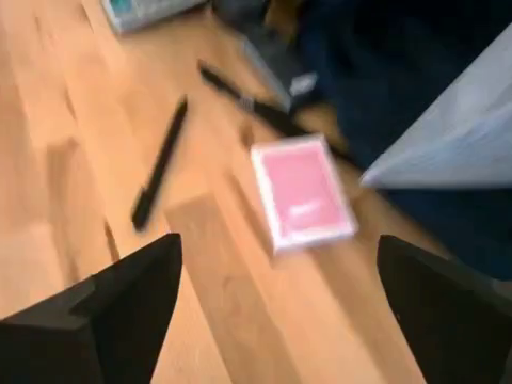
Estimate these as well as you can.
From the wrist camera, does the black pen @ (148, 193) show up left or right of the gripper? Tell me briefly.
With the gripper as reference, the black pen @ (148, 193) sits to the left.
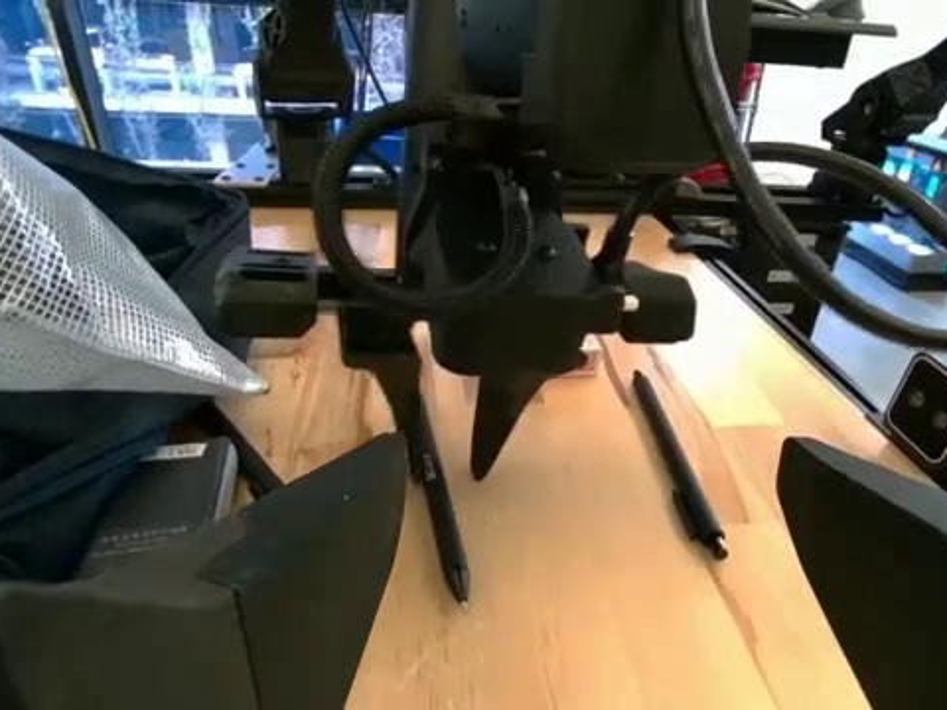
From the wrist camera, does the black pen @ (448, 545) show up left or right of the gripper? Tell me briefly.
With the gripper as reference, the black pen @ (448, 545) sits to the left.
